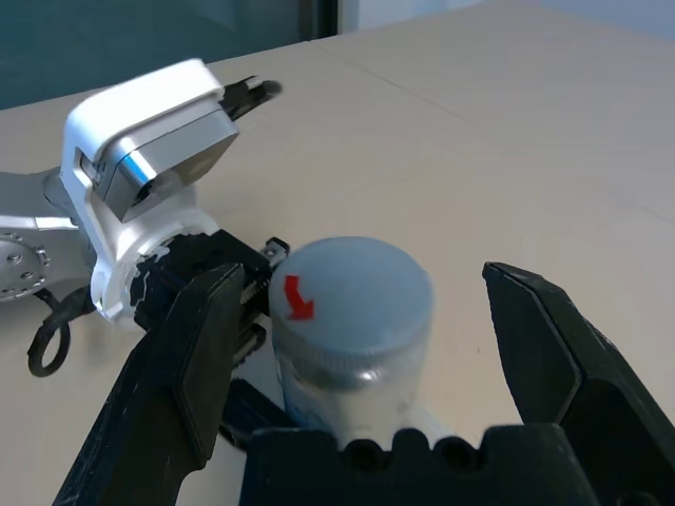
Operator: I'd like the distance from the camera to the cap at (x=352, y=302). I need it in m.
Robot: approximately 0.124 m
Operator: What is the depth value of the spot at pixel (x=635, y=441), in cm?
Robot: approximately 6.8 cm
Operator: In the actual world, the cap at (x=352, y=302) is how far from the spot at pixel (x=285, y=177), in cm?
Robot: approximately 32.0 cm
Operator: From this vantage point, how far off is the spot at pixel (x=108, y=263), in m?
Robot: approximately 0.175 m
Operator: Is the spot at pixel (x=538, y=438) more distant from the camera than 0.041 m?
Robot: yes
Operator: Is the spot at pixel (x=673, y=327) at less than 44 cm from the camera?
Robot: yes
